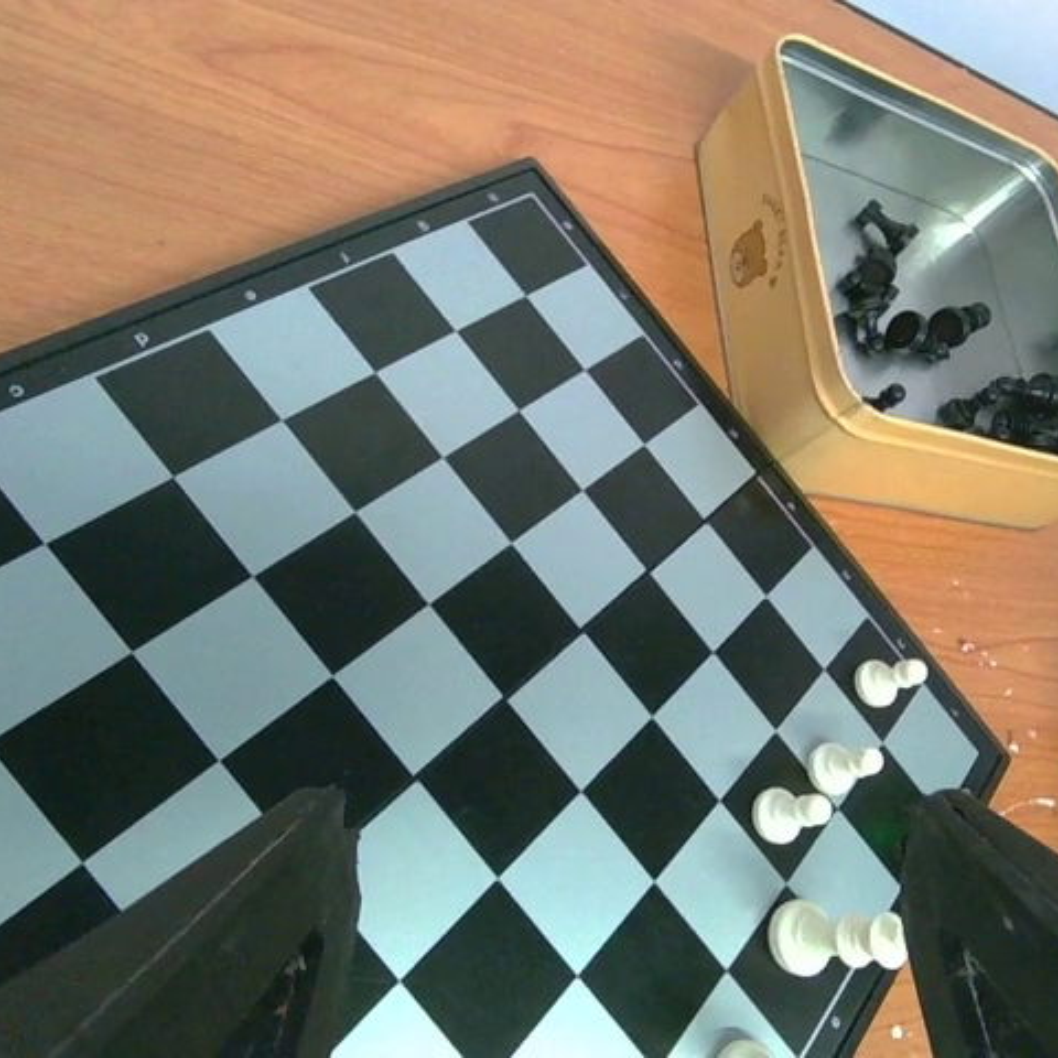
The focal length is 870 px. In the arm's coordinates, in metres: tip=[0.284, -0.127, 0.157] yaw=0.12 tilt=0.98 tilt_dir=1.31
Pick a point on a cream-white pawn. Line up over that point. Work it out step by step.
Cream-white pawn: pixel (834, 765)
Spot straight below the gripper: (364, 896)
Gap right in the image ≈ 0.137 m
Gap up in the image ≈ 0.040 m
Image right, in the arm's axes = (cos(yaw), sin(yaw)) = (cos(0.12), sin(0.12)) = (0.993, 0.120)
Image up, in the arm's axes = (-sin(yaw), cos(yaw)) = (-0.120, 0.993)
Move = gap right × image right + gap up × image up = 0.137 × (0.993, 0.120) + 0.040 × (-0.120, 0.993) = (0.131, 0.056) m
Goal = tip + move = (0.284, -0.127) + (0.131, 0.056) = (0.415, -0.071) m
Length of the move = √(0.131² + 0.056²) = 0.142 m
Lined up before moving (within 0.02 m)? 0.142 ≥ 0.02, so no
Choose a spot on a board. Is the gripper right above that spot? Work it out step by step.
Board: pixel (389, 512)
Spot straight below the gripper: (364, 896)
Gap right in the image ≈ -0.006 m (as if seen from straight overhead; perspective puts the point's pixel right of the landing spot)
Gap up in the image ≈ 0.096 m
Image right, in the arm's axes = (cos(yaw), sin(yaw)) = (cos(0.12), sin(0.12)) = (0.993, 0.120)
Image up, in the arm's axes = (-sin(yaw), cos(yaw)) = (-0.120, 0.993)
Move = gap right × image right + gap up × image up = -0.006 × (0.993, 0.120) + 0.096 × (-0.120, 0.993) = (-0.017, 0.095) m
Goal = tip + move = (0.284, -0.127) + (-0.017, 0.095) = (0.267, -0.032) m
Length of the move = √((-0.017)² + 0.095²) = 0.097 m
Lined up (within 0.02 m)? 0.097 ≥ 0.02, so no
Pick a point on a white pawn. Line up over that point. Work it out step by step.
White pawn: pixel (781, 814)
Spot straight below the gripper: (364, 896)
Gap right in the image ≈ 0.117 m
Gap up in the image ≈ 0.025 m
Image right, in the arm's axes = (cos(yaw), sin(yaw)) = (cos(0.12), sin(0.12)) = (0.993, 0.120)
Image up, in the arm's axes = (-sin(yaw), cos(yaw)) = (-0.120, 0.993)
Move = gap right × image right + gap up × image up = 0.117 × (0.993, 0.120) + 0.025 × (-0.120, 0.993) = (0.113, 0.039) m
Goal = tip + move = (0.284, -0.127) + (0.113, 0.039) = (0.397, -0.088) m
Length of the move = √(0.113² + 0.039²) = 0.120 m
Lined up before moving (within 0.02 m)? 0.120 ≥ 0.02, so no
